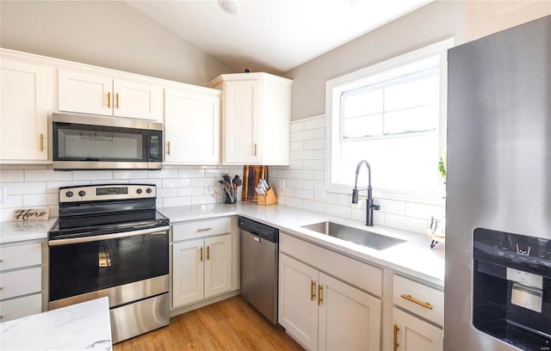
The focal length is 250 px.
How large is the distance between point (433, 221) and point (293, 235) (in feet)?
2.88

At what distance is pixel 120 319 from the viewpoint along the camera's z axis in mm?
1869

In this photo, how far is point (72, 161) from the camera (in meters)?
1.83

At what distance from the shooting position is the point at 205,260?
228 cm

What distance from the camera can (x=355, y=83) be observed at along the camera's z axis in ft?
6.88

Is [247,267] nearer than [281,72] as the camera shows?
Yes

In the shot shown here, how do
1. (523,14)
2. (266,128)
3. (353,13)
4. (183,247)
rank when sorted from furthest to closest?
(266,128), (183,247), (353,13), (523,14)

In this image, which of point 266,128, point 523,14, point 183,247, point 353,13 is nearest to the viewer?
point 523,14

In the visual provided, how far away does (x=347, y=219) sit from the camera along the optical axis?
2.12 m

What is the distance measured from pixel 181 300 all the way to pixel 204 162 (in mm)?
1268

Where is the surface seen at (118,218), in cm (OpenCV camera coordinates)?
(-128, 35, 205)

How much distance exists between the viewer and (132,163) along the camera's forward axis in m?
2.06

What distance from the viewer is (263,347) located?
1861 millimetres

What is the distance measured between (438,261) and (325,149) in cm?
136

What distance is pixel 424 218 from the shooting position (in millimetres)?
1650

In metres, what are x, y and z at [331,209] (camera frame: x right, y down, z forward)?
(0.51, 0.31, 2.30)

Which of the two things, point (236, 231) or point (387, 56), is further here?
point (236, 231)

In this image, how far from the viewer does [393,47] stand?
1808 millimetres

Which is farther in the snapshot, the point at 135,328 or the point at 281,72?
the point at 281,72

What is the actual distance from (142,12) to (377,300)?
3059 mm

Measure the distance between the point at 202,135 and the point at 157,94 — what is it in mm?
532

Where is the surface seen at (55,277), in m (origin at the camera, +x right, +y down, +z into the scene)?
(-1.44, 0.67, 1.65)

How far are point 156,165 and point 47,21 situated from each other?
142cm
